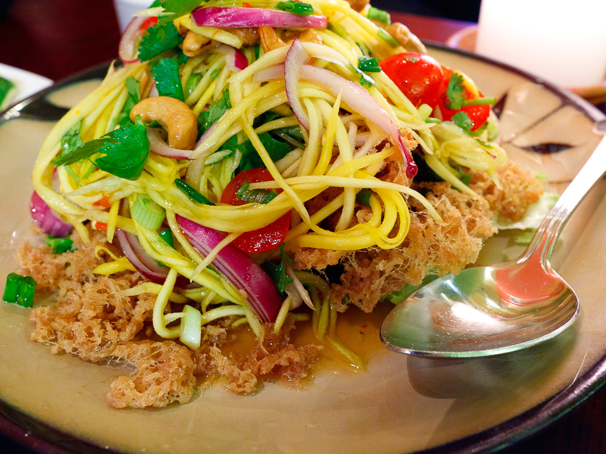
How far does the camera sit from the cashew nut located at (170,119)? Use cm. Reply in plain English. The z-distance from the camera to the cashew nut located at (170,119) is 24.8 cm.
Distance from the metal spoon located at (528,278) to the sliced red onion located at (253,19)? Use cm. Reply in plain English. distance from the sliced red onion located at (253,19) to the metal spoon located at (528,278) is roughly 14.0 cm
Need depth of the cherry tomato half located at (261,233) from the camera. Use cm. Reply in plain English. The distance from the camera to the cherry tomato half located at (261,233) is 24.4 cm.
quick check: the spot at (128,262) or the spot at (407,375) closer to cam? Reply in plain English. In this photo, of the spot at (128,262) and the spot at (407,375), the one closer to the camera is the spot at (407,375).
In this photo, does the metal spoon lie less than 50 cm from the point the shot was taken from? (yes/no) yes
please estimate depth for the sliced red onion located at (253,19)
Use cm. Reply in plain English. Seen from the camera, the sliced red onion located at (253,19) lies at a depth of 25.4 cm.
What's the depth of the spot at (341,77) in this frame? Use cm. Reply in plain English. From the viewpoint of this photo, the spot at (341,77) is 24.7 cm away.
